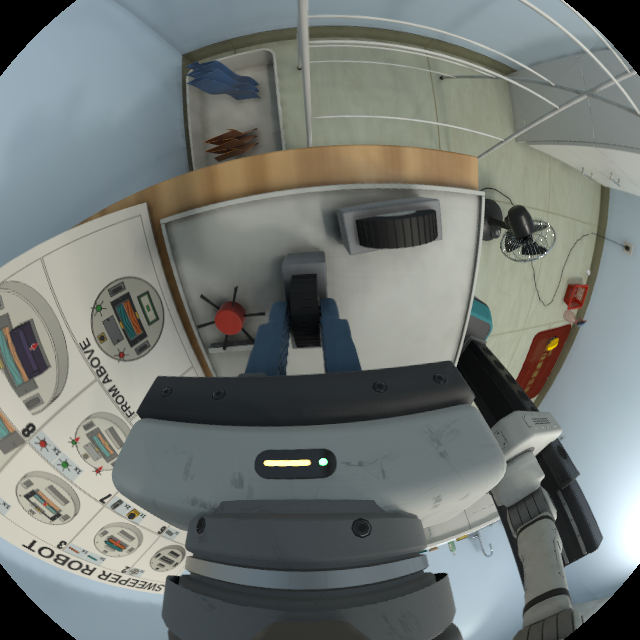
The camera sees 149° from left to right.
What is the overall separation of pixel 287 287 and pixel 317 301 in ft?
0.090

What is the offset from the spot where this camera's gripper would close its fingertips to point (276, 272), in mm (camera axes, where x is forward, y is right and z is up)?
(18, -23, 31)

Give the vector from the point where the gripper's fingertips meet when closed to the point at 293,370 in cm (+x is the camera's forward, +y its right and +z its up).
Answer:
(6.8, -1.5, -5.4)

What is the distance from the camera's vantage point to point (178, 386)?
0.072m

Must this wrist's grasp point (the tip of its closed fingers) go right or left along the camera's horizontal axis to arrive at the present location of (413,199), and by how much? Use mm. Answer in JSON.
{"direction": "right", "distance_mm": 73}

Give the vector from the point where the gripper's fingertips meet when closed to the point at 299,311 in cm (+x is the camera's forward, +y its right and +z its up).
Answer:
(-2.3, -0.2, 0.0)

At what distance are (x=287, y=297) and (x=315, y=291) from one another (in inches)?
1.05

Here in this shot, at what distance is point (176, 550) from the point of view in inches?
7.02

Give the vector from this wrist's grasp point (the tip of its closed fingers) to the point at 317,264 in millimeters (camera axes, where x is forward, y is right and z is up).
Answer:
(-15, 9, 30)

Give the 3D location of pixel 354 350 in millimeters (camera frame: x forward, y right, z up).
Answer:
(108, 16, -14)

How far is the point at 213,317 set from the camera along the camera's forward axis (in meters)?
0.198

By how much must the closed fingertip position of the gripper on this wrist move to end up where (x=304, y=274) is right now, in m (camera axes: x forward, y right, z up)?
(-0.012, 0.001, 0.024)

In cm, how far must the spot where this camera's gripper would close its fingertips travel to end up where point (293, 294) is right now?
2.4

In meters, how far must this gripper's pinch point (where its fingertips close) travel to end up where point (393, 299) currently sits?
0.081

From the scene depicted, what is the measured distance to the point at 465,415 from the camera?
0.056 m

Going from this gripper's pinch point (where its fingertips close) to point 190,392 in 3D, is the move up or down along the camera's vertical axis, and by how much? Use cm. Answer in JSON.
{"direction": "down", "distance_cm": 2.9}

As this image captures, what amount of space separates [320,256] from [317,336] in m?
0.054

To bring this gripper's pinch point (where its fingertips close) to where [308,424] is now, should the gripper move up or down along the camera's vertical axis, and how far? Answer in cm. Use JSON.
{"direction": "down", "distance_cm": 3.4}

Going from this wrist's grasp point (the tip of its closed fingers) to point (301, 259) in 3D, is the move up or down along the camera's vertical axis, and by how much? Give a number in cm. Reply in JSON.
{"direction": "up", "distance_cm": 3.5}

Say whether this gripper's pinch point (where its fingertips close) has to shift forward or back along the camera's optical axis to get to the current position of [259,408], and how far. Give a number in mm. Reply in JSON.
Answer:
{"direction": "back", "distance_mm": 98}
